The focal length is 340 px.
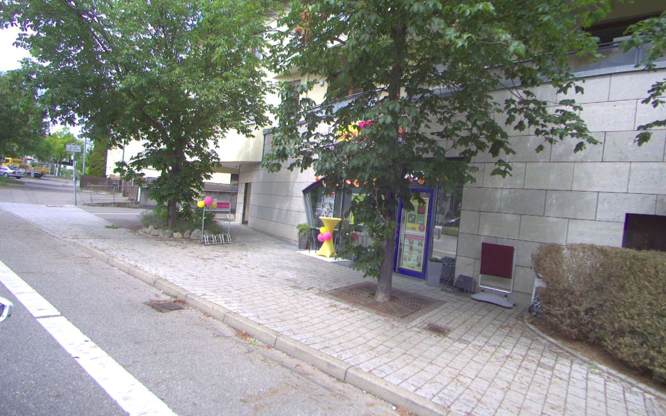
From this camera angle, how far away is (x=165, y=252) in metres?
8.58

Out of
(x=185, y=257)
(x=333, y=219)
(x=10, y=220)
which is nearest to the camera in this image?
(x=185, y=257)

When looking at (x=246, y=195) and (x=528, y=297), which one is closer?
(x=528, y=297)

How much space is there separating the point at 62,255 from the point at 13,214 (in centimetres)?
743

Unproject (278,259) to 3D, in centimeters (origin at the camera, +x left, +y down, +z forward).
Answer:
(149, 109, 915)

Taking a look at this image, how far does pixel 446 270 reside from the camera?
8.19 meters

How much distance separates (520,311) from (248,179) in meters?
13.2

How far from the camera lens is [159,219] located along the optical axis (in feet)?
36.8

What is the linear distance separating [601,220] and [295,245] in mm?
8380

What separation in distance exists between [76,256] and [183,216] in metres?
5.79

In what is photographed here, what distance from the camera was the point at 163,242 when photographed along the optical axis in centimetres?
1008

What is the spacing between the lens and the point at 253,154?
15.3 metres

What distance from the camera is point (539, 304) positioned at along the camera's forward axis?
21.1ft

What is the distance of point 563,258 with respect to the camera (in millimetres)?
5088

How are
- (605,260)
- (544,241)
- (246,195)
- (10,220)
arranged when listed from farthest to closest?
1. (246,195)
2. (10,220)
3. (544,241)
4. (605,260)

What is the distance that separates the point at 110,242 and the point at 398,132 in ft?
27.4

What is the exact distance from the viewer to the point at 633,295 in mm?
3994

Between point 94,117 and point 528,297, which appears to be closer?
point 528,297

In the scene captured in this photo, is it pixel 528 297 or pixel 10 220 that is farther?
pixel 10 220

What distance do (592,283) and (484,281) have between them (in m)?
2.69

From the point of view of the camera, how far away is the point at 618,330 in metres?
4.23

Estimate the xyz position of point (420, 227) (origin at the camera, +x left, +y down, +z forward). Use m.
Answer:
(-2.16, 0.25, 8.63)

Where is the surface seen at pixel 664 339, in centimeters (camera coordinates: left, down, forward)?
(-361, 129, 374)
